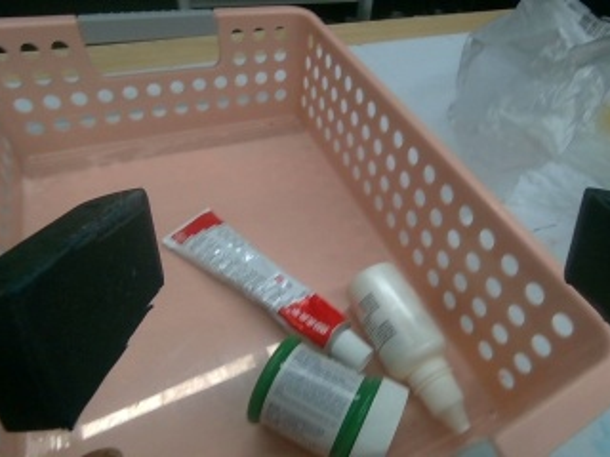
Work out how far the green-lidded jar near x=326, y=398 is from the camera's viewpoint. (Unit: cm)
Maybe 15.3 centimetres.
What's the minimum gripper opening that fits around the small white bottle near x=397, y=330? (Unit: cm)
About 3.0 centimetres, judging by the image.
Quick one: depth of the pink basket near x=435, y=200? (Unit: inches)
Somewhere near 8.0 inches.
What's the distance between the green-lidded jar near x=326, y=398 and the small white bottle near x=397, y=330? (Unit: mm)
roughly 49 millimetres
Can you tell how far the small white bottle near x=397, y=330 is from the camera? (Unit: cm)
I'd estimate 18.7 centimetres.
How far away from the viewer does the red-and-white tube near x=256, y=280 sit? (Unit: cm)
Estimated at 21.3 centimetres.
